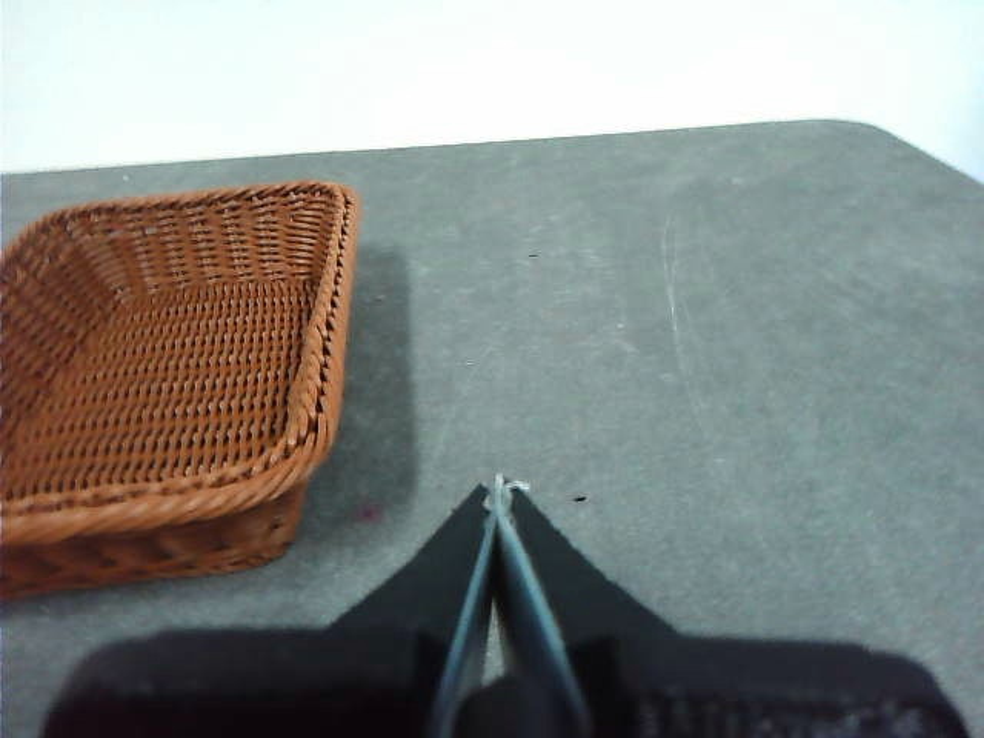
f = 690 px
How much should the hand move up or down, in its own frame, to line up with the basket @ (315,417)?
0.032 metres down.
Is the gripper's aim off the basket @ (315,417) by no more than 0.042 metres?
No.
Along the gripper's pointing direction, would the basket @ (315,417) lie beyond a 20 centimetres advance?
No.
